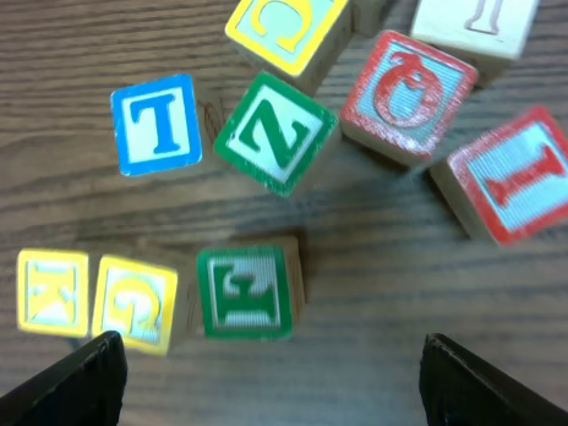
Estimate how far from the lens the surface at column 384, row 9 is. 13.2cm
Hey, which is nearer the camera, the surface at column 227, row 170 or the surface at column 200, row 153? the surface at column 200, row 153
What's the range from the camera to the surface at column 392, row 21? 14.4cm
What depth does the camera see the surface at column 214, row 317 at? 12.8cm
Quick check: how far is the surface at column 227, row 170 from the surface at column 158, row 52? 5.8cm
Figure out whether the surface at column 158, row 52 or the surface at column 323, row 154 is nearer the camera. the surface at column 323, row 154
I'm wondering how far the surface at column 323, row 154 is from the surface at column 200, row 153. 4.1cm
